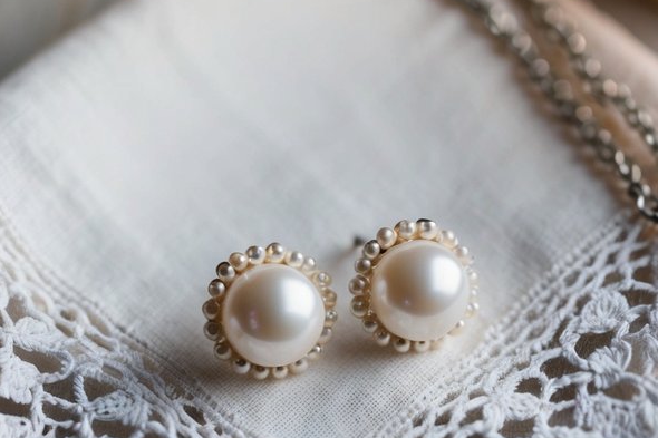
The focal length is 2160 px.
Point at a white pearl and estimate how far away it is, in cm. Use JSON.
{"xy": [272, 314], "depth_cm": 23.1}
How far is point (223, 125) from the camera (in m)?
0.26
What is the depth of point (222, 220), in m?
0.25
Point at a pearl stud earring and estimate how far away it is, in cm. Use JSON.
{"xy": [269, 312], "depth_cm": 23.1}
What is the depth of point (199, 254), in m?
0.25
